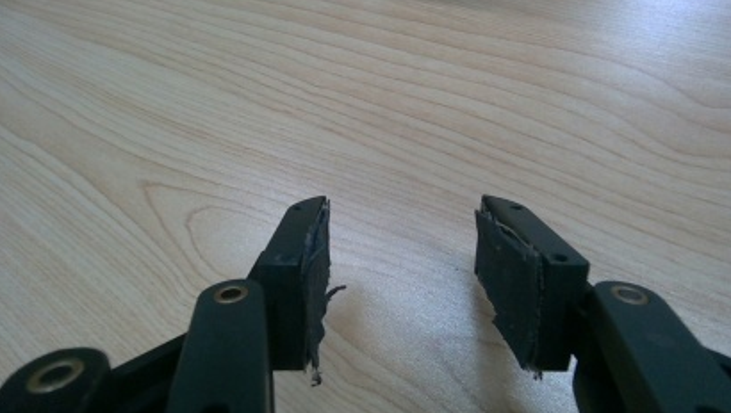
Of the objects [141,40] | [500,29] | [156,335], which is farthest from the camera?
[141,40]

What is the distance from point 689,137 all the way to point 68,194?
9.33 inches

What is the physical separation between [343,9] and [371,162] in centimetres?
10.3

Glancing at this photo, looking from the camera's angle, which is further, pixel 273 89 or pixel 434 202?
pixel 273 89

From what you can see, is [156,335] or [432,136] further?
[432,136]

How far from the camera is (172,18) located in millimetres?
222

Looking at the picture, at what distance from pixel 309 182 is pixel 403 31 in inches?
3.65

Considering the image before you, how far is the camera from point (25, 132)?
18.8 cm

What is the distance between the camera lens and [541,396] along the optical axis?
0.321 ft

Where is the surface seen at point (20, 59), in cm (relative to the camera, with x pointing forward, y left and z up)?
(22.3, 19.8, 8.5)

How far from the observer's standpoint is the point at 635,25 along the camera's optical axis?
0.16 meters

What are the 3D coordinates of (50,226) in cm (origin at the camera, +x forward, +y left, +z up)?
(15.3, 12.5, -0.8)

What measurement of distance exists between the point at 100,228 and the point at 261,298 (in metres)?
0.12

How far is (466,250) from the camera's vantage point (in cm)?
12.2

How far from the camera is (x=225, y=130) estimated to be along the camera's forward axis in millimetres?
167

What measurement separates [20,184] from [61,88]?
0.208 feet

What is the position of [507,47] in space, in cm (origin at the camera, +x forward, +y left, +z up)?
(16.7, -6.2, 7.0)

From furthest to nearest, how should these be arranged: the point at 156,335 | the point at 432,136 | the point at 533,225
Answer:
the point at 432,136 → the point at 156,335 → the point at 533,225

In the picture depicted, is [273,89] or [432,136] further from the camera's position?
[273,89]

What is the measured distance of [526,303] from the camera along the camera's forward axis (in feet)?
0.24

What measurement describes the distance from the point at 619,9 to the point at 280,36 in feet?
0.52

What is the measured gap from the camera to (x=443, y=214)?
12.9 cm

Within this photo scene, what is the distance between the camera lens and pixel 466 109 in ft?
0.50
